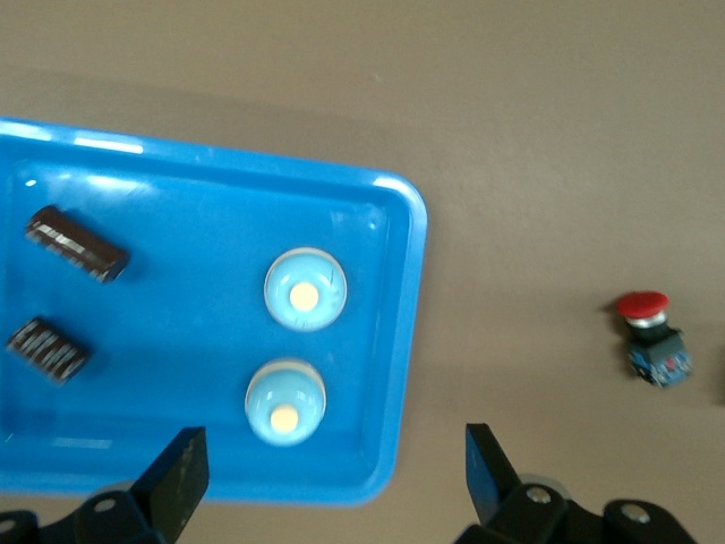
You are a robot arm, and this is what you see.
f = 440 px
- Can you see the tray? True or false?
- true
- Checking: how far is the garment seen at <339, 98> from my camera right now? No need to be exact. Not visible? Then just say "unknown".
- unknown
